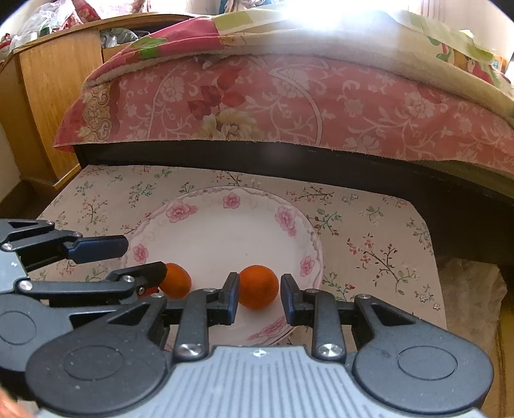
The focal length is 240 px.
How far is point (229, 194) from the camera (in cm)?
26.2
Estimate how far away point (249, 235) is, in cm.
24.6
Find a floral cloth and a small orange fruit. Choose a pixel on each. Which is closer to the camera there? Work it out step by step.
Floral cloth: at (375, 238), depth ≈ 24.2 cm
Small orange fruit: at (257, 280), depth ≈ 17.6 cm
Compare the depths: 17.6 < 24.2
Answer: small orange fruit
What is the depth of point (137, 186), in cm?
32.6
